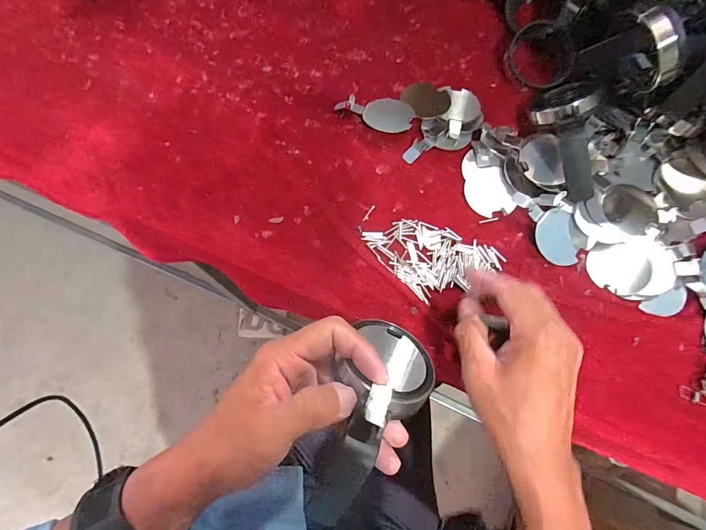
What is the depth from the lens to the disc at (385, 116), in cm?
40.0
